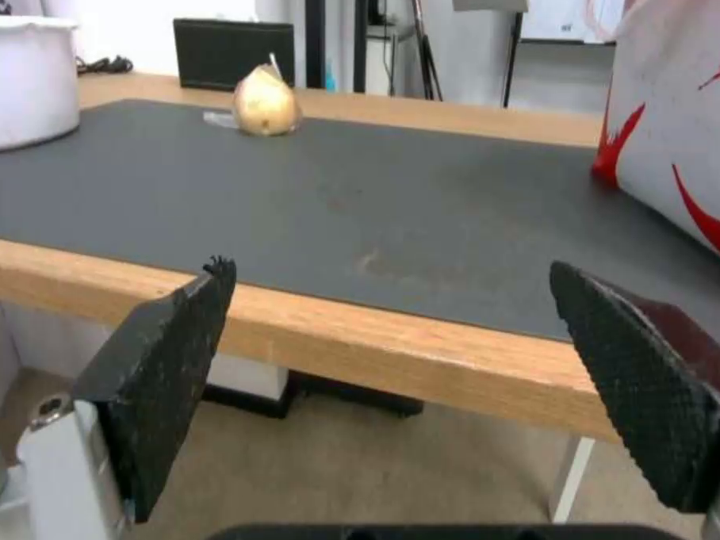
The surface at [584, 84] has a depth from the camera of 2713 mm.
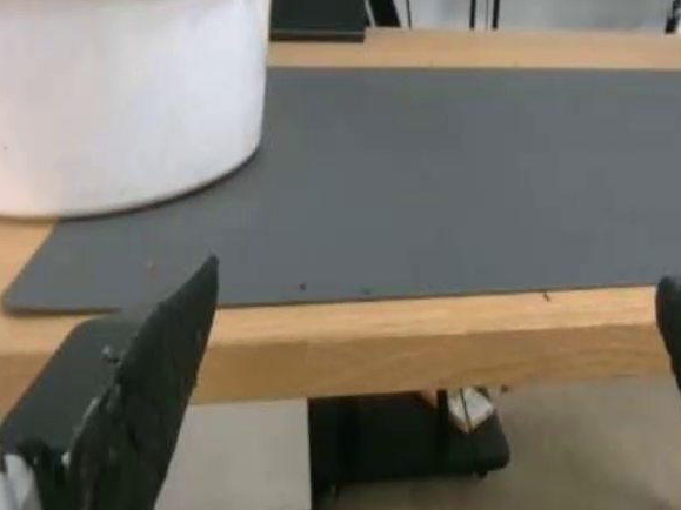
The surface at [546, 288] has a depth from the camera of 265 mm.
